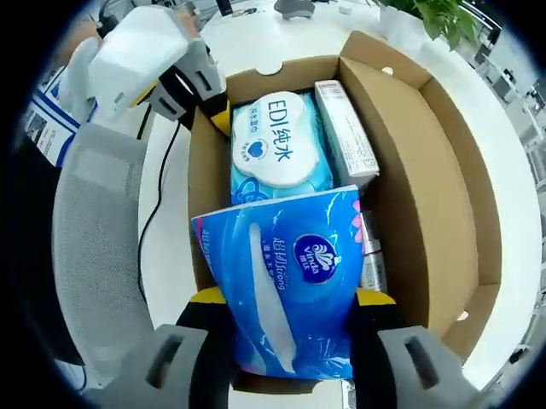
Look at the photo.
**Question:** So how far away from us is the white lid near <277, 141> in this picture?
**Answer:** The white lid near <277, 141> sits about 144 millimeters away.

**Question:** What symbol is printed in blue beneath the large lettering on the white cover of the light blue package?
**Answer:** A heart

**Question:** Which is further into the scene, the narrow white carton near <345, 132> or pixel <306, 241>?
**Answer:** The narrow white carton near <345, 132>, I'd say.

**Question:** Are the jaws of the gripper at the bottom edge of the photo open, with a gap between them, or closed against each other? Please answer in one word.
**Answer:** Open

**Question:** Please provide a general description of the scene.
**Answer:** A brown cardboard box stands open on a white table, with packaged goods inside it. A gripper at the bottom edge is positioned around a blue Vinda package over the box, and another gripper device is visible at the upper left. A grey mesh object is on the left, and a green plant is near the top right.

